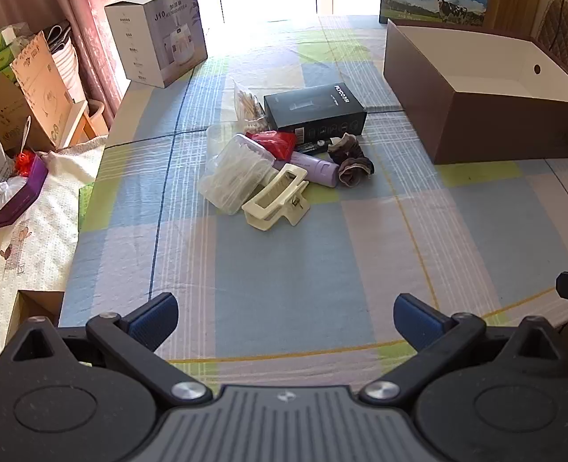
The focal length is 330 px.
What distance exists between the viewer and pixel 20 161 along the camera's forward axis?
786 mm

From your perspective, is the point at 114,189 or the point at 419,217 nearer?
the point at 419,217

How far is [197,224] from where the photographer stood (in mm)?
367

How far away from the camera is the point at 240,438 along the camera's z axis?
0.049 metres

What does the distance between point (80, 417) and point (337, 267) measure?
0.293 metres

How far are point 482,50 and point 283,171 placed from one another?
0.472 meters

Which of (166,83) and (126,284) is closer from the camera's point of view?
(126,284)

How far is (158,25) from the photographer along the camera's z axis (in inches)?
17.94

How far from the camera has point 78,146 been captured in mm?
888

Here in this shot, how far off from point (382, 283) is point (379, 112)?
288 millimetres

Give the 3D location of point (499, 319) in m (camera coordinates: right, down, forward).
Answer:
(0.216, 0.091, 0.272)

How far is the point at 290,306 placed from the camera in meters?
0.304

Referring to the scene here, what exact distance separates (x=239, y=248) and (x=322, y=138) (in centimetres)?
19.3

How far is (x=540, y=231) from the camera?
32.5 centimetres

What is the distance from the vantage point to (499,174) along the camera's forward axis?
383mm

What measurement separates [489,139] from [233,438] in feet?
1.468

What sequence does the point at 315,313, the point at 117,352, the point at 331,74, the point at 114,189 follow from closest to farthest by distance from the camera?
1. the point at 117,352
2. the point at 315,313
3. the point at 114,189
4. the point at 331,74

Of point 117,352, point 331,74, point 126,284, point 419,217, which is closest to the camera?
point 117,352

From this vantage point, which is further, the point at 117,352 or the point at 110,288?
the point at 110,288

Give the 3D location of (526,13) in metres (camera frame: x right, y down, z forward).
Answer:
(0.805, -0.707, 0.685)

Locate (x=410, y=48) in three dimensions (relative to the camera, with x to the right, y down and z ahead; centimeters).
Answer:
(17.8, -25.3, 38.5)

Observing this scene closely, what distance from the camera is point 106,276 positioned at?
33.1 cm

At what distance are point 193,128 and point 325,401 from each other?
47.8 centimetres
